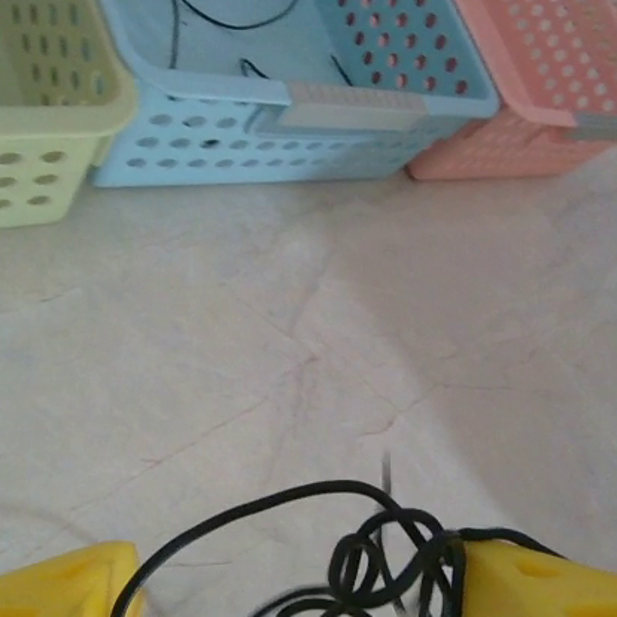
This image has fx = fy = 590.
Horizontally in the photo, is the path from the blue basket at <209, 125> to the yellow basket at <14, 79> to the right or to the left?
Left
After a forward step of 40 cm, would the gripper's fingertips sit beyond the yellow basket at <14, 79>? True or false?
True
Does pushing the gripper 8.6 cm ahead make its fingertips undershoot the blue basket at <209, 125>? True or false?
True
